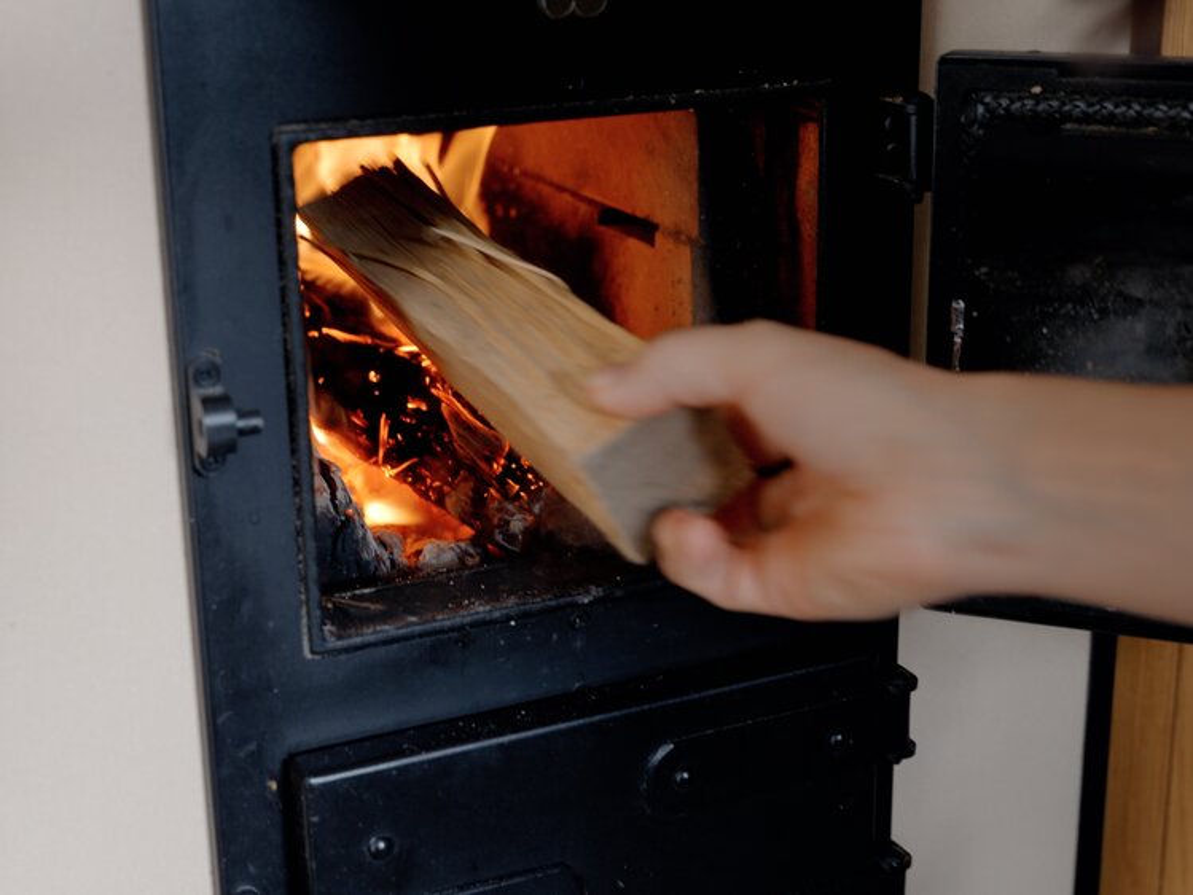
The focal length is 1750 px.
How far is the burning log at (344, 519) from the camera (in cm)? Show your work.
Opposite edges: (324, 458), (342, 589)
Actual size ≈ 8.6 cm
Apparent size = √((342 - 324)² + (589 - 458)²) = 132 px
Depth = focal length · actual size / apparent size = 1750 · 8.6 / 132 = 114.0 cm
